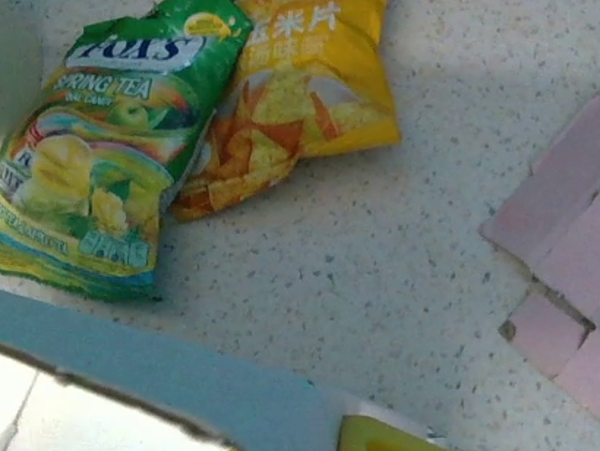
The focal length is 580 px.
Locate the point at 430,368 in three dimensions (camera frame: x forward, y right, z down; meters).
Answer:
(0.238, 0.055, 0.060)

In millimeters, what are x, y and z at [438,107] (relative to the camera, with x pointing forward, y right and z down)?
(288, 70, -60)

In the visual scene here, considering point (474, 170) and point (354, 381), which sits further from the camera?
point (474, 170)

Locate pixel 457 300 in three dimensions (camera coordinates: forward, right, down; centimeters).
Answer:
(24.7, 6.9, 3.3)

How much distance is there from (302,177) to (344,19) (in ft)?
0.259

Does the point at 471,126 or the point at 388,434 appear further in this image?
the point at 471,126

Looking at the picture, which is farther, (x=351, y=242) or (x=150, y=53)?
(x=150, y=53)

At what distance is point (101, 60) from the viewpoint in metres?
0.311

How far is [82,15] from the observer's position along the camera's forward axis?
1.252ft

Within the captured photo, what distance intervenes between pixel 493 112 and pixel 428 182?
0.163 ft

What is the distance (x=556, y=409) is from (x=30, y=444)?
0.701 ft

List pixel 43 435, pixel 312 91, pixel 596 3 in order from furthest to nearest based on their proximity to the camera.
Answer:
pixel 596 3 > pixel 312 91 > pixel 43 435

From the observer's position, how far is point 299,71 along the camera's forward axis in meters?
0.272

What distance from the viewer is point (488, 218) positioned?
25.7cm

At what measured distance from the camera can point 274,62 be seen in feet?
0.906

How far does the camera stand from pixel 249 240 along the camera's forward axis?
284 millimetres

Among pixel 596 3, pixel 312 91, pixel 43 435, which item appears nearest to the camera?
pixel 43 435

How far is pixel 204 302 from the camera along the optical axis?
27.7 centimetres

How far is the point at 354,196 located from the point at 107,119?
0.411 feet

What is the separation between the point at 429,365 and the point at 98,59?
23.2cm

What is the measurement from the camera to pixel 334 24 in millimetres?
273

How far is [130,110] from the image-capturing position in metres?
0.279

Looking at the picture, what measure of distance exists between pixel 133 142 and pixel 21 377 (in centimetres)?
11.3
